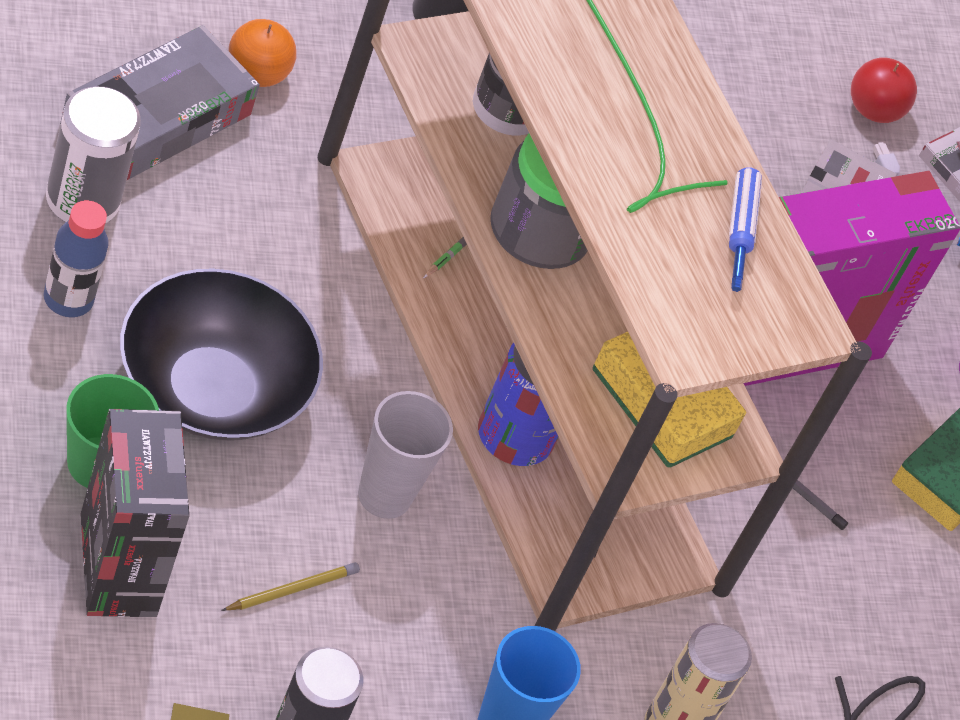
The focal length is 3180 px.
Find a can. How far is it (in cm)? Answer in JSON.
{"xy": [93, 151], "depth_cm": 269.9}
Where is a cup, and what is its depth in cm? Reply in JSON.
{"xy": [530, 676], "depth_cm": 258.2}
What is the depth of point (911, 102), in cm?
306.8
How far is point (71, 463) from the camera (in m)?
2.622
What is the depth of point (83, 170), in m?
2.721
